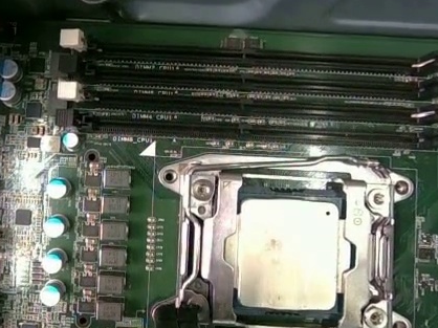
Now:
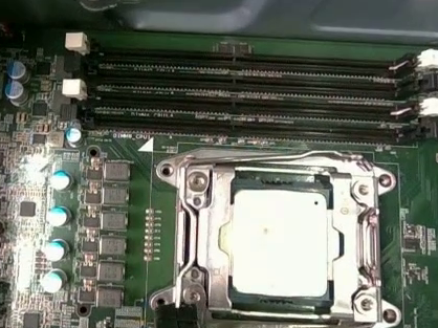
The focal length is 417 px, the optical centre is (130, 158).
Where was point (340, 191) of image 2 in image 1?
[353, 200]
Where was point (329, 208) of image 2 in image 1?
[341, 217]
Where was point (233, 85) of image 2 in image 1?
[242, 84]
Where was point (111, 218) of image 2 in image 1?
[111, 228]
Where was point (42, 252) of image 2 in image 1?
[39, 261]
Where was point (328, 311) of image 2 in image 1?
[336, 324]
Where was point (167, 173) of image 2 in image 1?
[170, 179]
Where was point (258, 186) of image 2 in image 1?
[266, 194]
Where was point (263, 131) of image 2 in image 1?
[273, 134]
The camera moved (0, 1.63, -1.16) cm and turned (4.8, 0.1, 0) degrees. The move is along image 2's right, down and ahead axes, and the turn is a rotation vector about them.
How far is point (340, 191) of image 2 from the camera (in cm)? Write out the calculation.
Same point in image 1: (353, 200)
Lens distortion: small
Without the rotation = (353, 200) rotated by (-4.8, -0.1, 0) degrees = (355, 236)
Disparity in y = 236 - 191 = 45 px
Pixels from centre = 236 - 158 = 78 px
Depth = (focal length × move down - pixels from centre × move ahead) / disparity = (417 × 1.63 - 78 × (-1.16)) / 45 = (679.71 - (-90.48)) / 45 = 770.19 / 45 = 17.1 cm
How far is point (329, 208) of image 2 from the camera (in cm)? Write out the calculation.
Same point in image 1: (341, 217)
Lens distortion: small
Without the rotation = (341, 217) rotated by (-4.8, -0.1, 0) degrees = (343, 253)
Disparity in y = 253 - 208 = 45 px
Pixels from centre = 253 - 158 = 95 px
Depth = (focal length × move down - pixels from centre × move ahead) / disparity = (417 × 1.63 - 95 × (-1.16)) / 45 = (679.71 - (-110.2)) / 45 = 789.91 / 45 = 17.6 cm
